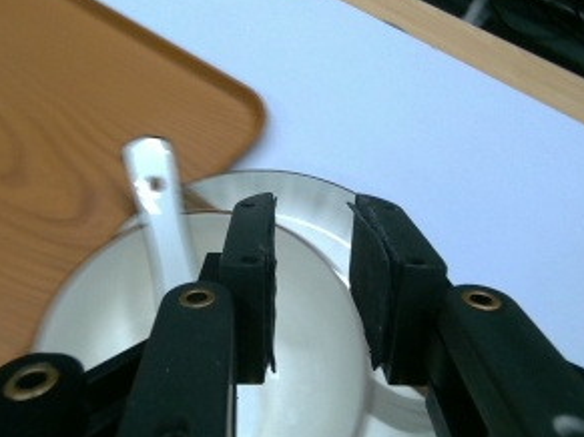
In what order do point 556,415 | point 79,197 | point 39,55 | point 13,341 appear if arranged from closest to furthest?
point 556,415, point 13,341, point 79,197, point 39,55

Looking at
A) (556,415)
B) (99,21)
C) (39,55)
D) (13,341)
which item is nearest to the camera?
(556,415)

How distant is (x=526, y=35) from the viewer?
144.4cm

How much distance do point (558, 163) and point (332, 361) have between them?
24.5 centimetres

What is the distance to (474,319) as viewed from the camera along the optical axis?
66 mm

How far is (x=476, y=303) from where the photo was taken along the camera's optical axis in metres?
0.07

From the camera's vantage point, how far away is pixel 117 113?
0.954ft

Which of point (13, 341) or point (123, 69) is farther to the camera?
point (123, 69)

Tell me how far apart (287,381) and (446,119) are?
23.1cm

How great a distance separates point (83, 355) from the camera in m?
0.16

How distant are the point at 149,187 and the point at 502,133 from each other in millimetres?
271

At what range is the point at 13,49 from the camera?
312 mm

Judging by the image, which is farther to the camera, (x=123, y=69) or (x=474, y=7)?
(x=474, y=7)

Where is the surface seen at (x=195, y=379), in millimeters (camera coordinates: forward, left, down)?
(54, 12, 20)

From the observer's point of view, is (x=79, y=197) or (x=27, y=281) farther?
(x=79, y=197)

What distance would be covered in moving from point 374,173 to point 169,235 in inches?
6.50

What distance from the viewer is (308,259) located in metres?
0.18

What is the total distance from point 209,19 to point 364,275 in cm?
32.7

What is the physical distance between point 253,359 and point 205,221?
4.15 inches

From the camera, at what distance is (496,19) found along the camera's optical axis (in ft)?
4.82

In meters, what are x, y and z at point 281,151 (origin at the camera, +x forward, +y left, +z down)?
(0.292, 0.007, -0.045)

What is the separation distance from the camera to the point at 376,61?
1.159 ft

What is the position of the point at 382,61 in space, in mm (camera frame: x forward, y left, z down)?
(354, -73, -128)
